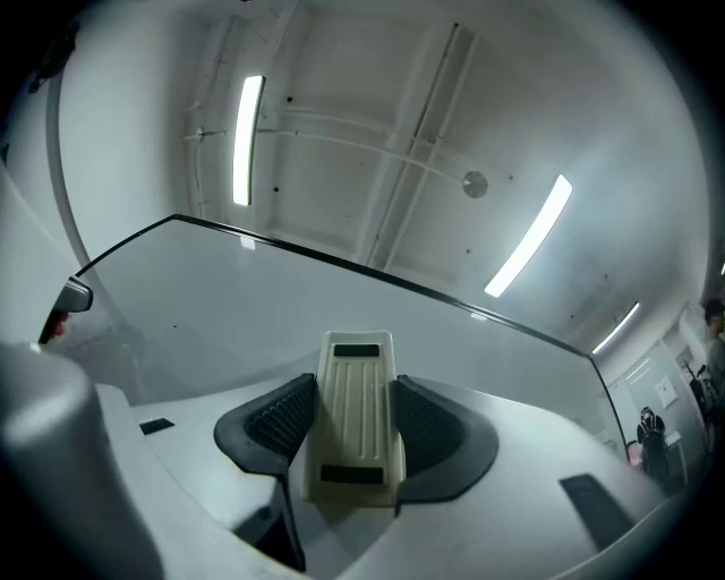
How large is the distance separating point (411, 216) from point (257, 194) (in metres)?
1.945

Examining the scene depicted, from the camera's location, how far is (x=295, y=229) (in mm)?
2129

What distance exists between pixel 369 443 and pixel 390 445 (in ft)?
0.036

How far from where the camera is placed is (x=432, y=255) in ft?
7.084

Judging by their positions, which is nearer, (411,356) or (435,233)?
(411,356)

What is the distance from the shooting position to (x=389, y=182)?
1.536 m

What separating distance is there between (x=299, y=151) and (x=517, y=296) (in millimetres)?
3421

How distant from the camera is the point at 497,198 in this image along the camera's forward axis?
154.7cm

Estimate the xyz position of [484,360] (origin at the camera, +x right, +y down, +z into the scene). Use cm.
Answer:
(14.5, 8.6, 16.9)

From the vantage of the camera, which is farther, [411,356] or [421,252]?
[421,252]

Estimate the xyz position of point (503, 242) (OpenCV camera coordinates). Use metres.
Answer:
(1.848, -0.597, 1.823)

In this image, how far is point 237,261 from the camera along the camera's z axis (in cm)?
20.3

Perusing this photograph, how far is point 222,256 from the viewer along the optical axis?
0.665ft

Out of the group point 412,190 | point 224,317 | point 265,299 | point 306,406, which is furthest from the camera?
point 412,190

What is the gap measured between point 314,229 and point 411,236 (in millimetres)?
1243

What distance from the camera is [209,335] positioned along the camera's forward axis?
118mm

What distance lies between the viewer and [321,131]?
1404 millimetres

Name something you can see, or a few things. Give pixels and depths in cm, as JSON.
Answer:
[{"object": "eraser", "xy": [357, 414], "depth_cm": 8.2}, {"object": "whiteboard", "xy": [228, 307], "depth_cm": 14.6}]
